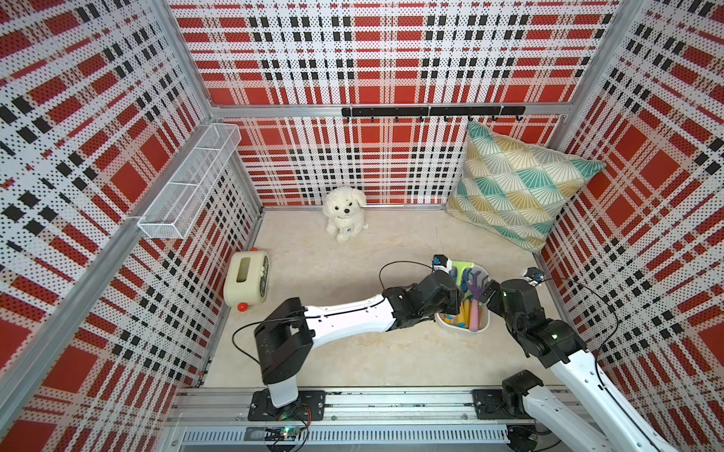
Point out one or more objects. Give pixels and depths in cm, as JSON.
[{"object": "white plush dog toy", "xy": [343, 208], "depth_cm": 99.5}, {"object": "teal yellow patterned pillow", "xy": [512, 187], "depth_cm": 92.4}]
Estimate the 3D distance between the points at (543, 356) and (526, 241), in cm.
61.5
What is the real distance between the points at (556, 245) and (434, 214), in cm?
47.6
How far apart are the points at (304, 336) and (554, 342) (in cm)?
44.7
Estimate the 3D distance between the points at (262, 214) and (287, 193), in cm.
14.6
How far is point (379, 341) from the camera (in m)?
0.871
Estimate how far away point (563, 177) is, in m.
0.848
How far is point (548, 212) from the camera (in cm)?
91.5
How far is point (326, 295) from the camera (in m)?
0.971
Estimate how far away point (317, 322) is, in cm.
46.7
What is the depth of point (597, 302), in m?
0.849
